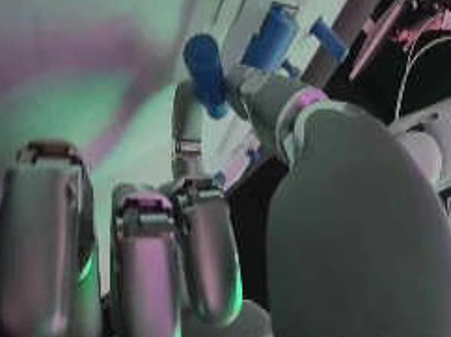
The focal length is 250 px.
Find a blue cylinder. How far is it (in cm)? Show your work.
Pixel: (269, 47)
Opposite edges: (257, 32), (289, 48)
Size in pixels = sqrt((289 - 257)^2 + (48 - 32)^2) = 36 px
Actual size: about 2.2 cm
Depth = focal length * actual size / size in pixels = 250 * 2.2 / 36 = 15.3 cm
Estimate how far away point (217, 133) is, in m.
0.242
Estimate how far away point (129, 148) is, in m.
0.147
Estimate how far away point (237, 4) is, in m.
0.117
